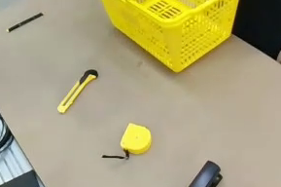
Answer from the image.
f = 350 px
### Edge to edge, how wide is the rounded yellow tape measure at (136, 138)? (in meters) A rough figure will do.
I'd say 0.06 metres.

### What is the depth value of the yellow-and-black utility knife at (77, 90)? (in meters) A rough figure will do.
Somewhere near 0.86 metres.

